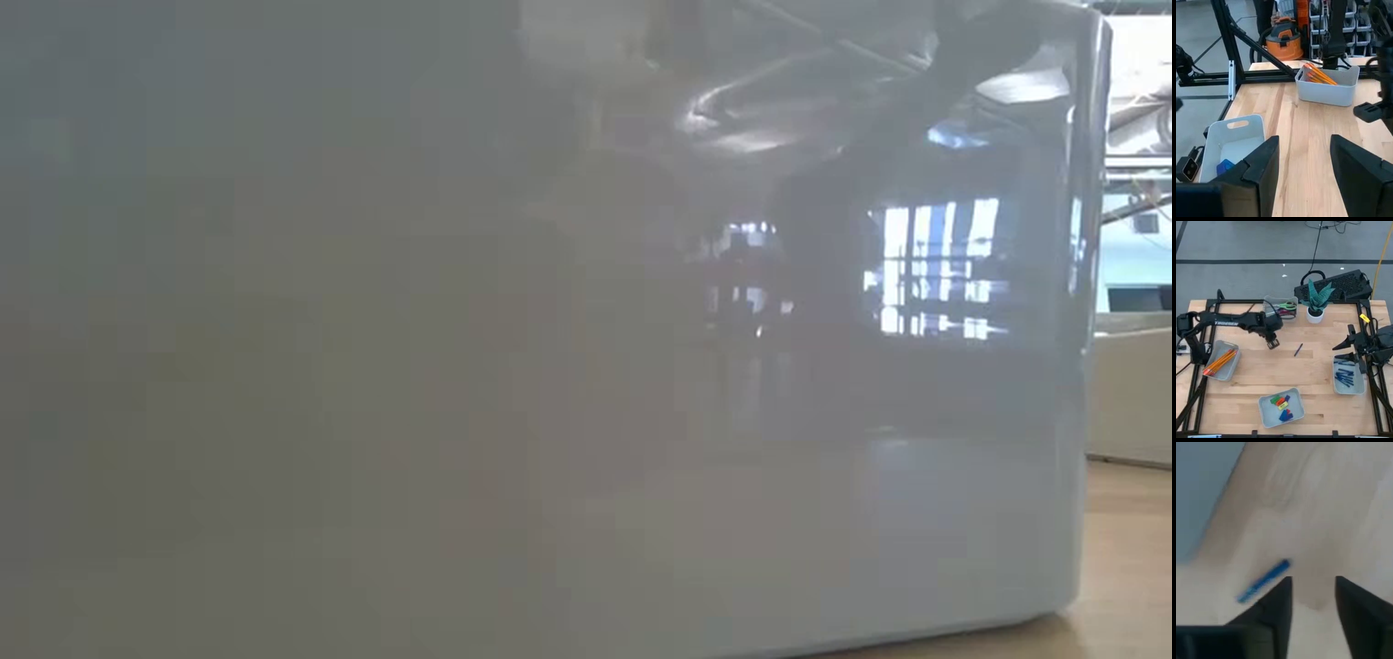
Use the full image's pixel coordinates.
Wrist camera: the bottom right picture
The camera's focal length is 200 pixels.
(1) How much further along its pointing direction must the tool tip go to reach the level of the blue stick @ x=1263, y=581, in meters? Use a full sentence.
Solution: Moving straight along its axis, the tool tip reaches the level of the blue stick @ x=1263, y=581 after 0.051 meters.
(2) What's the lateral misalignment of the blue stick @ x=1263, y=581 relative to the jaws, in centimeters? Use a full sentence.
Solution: The TCP must translate sideways to align with the blue stick @ x=1263, y=581, by 3.9 centimeters left.
